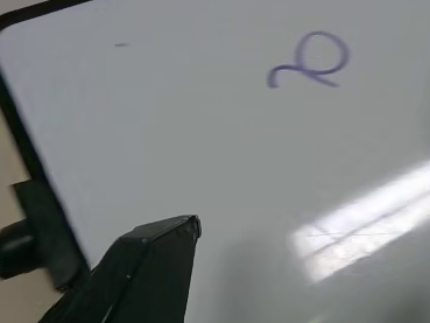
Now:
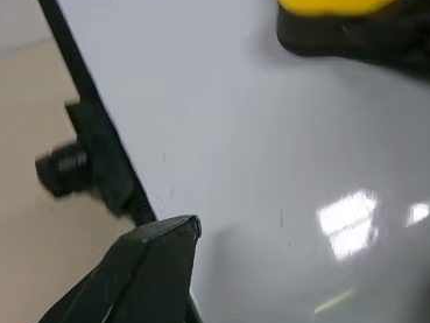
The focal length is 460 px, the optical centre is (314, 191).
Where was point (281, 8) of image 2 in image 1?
moved
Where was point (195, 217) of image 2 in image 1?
on the gripper
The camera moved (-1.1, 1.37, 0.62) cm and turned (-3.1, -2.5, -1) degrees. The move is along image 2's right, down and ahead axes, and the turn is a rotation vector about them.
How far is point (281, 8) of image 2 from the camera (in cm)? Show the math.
In image 1: it moved, so can't triangulate
Depth by eye ≈ 13.0 cm
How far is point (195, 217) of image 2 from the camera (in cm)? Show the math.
In image 1: it moves with the camera, so can't triangulate
Depth by eye ≈ 9.8 cm
